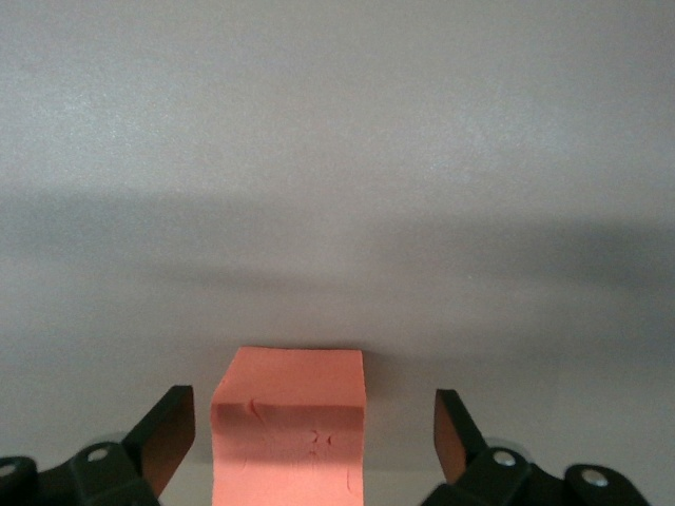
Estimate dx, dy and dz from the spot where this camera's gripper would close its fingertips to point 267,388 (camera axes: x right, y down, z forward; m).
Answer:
(-0.019, -0.009, 0.001)

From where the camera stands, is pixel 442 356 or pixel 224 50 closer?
pixel 224 50

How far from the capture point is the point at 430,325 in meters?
0.206

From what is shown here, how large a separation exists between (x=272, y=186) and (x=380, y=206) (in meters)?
0.052

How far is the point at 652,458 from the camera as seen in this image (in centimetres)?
21.9

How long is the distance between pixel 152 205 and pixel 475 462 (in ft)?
0.567

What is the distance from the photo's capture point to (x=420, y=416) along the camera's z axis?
0.214 metres

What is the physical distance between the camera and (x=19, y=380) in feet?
0.687

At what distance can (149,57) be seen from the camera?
0.184 metres

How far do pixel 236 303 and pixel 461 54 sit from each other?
0.158 m

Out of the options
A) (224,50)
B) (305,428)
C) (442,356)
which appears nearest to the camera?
(305,428)

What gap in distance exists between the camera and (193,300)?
20.3 centimetres

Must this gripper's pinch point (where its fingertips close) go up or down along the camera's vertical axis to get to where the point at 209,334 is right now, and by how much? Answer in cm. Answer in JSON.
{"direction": "up", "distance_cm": 2.3}

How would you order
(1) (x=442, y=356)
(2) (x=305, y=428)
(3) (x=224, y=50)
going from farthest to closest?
(1) (x=442, y=356), (3) (x=224, y=50), (2) (x=305, y=428)

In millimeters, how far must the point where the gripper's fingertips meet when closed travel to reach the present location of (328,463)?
20

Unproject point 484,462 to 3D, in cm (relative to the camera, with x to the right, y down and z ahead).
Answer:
(3.7, 5.3, 10.4)

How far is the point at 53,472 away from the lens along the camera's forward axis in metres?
0.104

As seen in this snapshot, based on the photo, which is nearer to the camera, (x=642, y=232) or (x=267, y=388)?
(x=267, y=388)

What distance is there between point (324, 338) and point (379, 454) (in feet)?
0.234

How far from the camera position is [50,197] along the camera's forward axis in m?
0.194

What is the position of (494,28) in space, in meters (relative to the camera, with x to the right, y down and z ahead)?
(0.069, -0.103, 0.183)

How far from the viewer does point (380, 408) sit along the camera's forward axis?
0.213 metres

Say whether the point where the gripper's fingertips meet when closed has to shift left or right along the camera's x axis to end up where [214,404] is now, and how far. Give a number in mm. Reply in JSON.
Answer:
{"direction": "left", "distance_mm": 37}

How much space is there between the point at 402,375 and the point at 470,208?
3.58 inches

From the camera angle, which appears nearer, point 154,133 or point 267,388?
point 267,388

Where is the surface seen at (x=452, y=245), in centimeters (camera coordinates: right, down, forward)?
(5.5, -0.6, 19.9)
